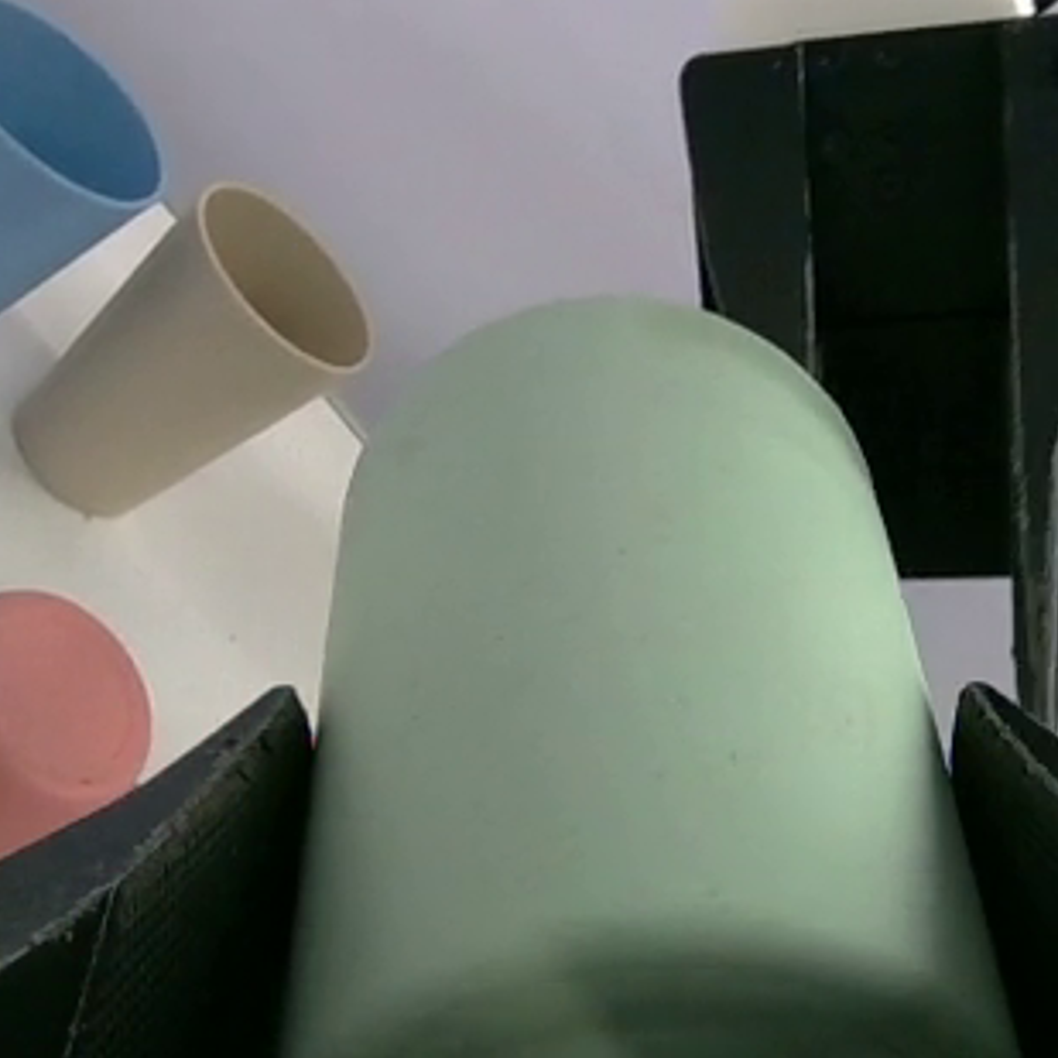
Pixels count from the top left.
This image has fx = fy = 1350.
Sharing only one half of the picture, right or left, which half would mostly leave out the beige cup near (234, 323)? Right.
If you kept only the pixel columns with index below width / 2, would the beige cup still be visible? Yes.
